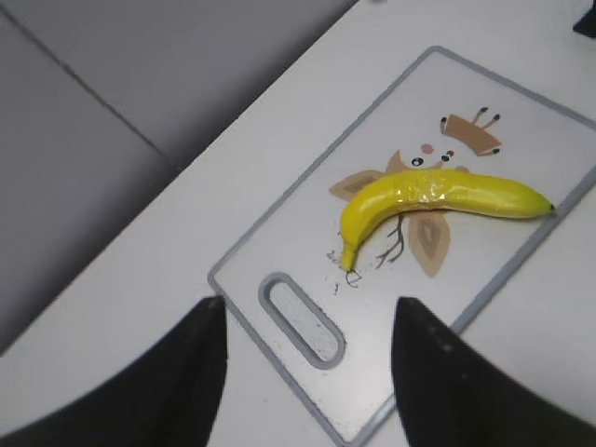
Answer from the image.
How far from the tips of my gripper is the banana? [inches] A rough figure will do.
12 in
